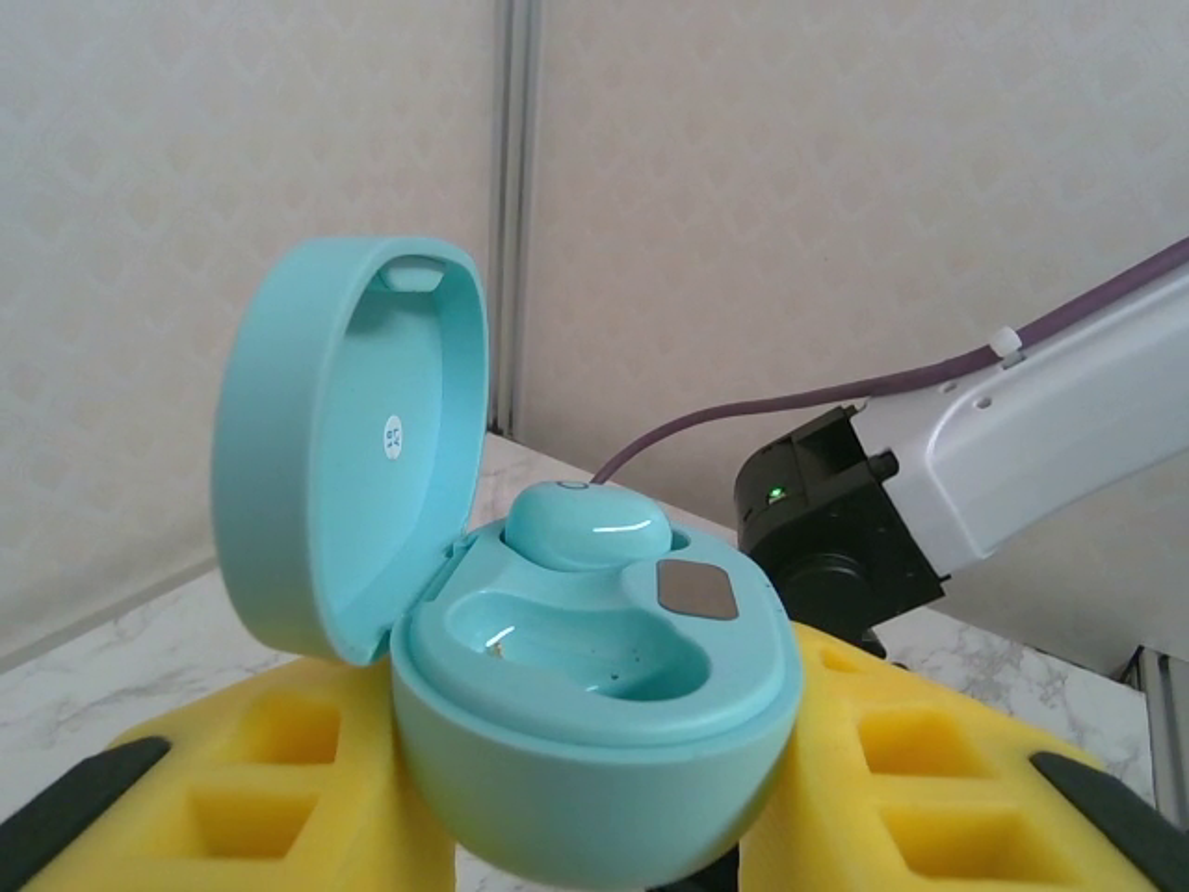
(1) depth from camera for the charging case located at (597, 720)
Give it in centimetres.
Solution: 5.4 centimetres
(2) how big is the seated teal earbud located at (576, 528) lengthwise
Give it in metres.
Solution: 0.021 metres
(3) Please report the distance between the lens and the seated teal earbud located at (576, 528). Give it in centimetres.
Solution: 8.6 centimetres
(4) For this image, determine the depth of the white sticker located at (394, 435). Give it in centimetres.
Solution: 8.9 centimetres
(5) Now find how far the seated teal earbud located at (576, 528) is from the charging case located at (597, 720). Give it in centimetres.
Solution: 3.3 centimetres
